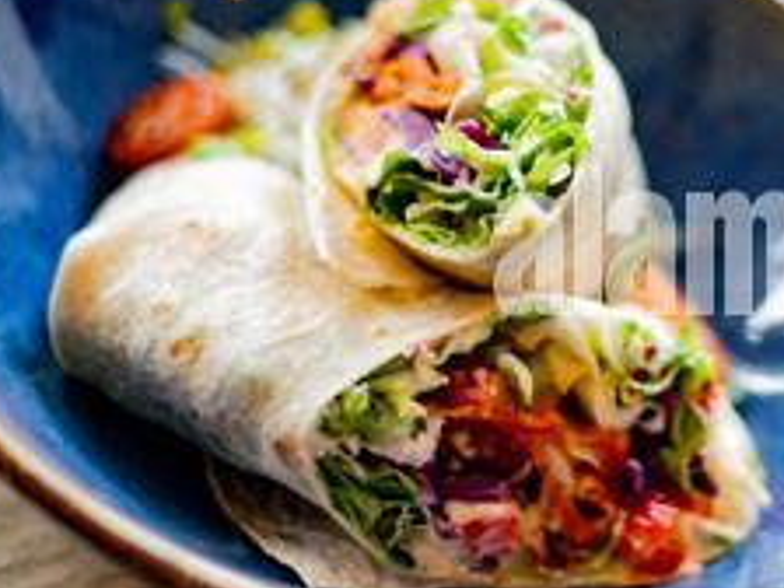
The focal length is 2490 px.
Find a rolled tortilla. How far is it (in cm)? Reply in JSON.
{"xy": [407, 390], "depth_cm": 36.2}
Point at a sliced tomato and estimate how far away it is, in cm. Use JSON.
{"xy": [169, 120], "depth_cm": 40.4}
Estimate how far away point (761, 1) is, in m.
0.427
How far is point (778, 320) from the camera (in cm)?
41.9
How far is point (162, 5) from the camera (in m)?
0.413
